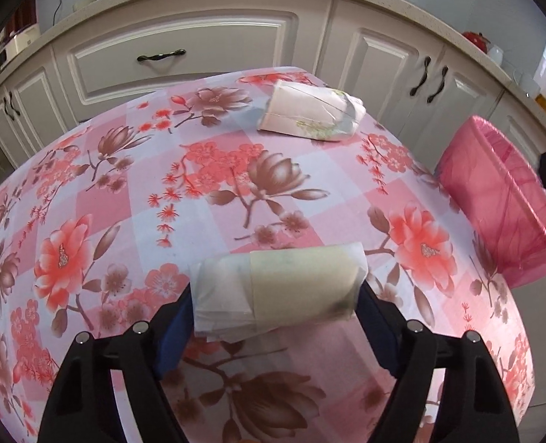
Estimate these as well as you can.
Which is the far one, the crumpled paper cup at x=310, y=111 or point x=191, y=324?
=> the crumpled paper cup at x=310, y=111
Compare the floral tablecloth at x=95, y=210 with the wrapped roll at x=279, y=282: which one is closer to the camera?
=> the wrapped roll
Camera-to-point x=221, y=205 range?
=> around 6.1 inches
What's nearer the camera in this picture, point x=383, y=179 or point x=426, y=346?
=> point x=426, y=346
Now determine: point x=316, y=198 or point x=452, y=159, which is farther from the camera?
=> point x=452, y=159
